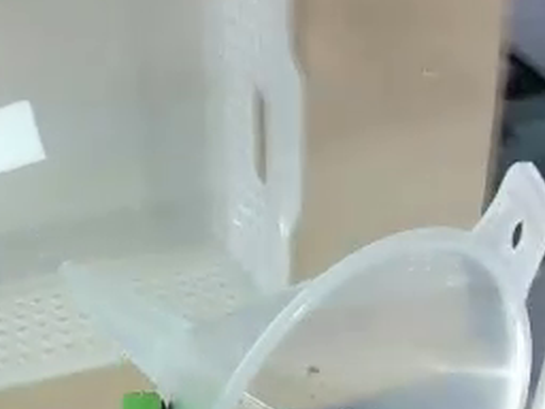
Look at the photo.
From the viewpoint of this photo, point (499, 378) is 0.166m away.
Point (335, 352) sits 0.171m from the camera.
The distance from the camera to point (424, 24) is 0.466m.
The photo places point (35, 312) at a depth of 0.426m.
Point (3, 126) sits 0.394m from the camera.
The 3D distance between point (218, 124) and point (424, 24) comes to 0.144m.
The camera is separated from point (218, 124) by 0.442m.
